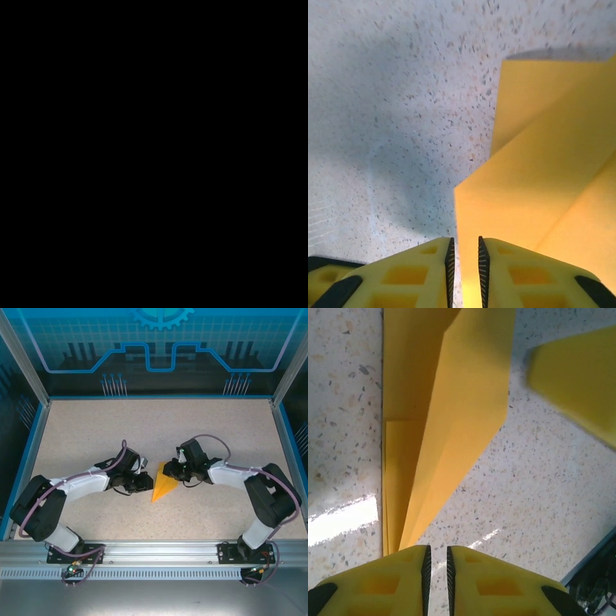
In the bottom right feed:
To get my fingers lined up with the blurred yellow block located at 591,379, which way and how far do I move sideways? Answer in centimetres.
right 4.6 centimetres
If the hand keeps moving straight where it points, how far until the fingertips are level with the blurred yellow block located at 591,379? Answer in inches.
~0.5 inches
